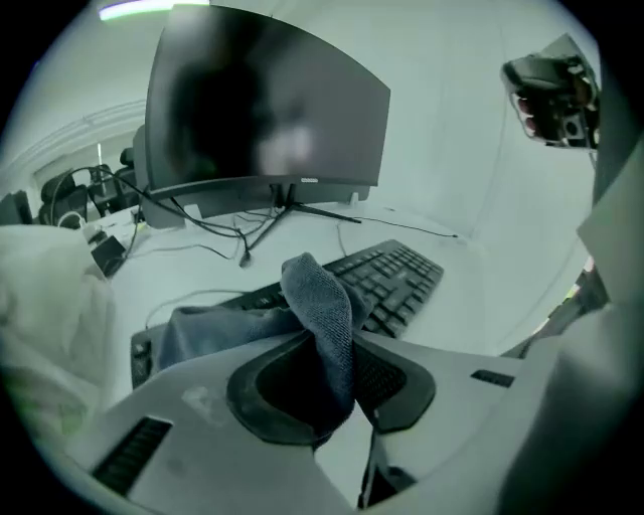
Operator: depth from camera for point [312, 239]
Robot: 0.32 m.
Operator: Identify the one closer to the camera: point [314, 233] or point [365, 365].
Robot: Point [365, 365] is closest.
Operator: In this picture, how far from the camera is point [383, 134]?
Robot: 0.42 m from the camera.
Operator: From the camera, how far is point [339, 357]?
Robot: That's 0.09 m.
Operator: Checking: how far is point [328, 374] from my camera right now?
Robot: About 0.09 m.
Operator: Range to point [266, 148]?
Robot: About 0.24 m from the camera.
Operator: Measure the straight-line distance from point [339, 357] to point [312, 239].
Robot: Best guess: 0.25 m.
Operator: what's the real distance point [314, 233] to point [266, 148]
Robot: 0.20 m
